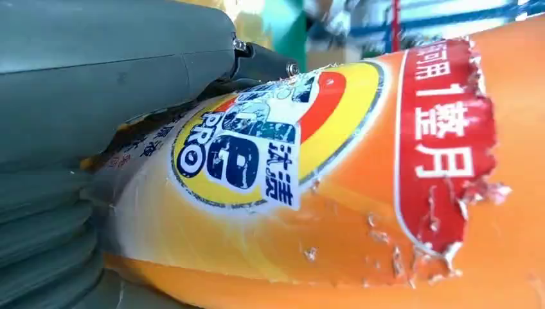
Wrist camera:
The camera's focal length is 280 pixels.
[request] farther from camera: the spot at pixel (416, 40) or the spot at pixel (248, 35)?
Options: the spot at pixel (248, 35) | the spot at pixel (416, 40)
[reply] the spot at pixel (416, 40)
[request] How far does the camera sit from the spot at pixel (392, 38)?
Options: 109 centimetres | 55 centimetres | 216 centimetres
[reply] 216 centimetres
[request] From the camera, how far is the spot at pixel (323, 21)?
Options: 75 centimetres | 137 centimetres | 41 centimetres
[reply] 75 centimetres
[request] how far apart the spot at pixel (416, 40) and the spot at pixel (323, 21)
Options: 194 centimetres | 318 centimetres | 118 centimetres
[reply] 318 centimetres
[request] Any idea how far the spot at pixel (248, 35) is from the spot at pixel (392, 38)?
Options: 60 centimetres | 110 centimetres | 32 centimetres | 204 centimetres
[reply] 204 centimetres
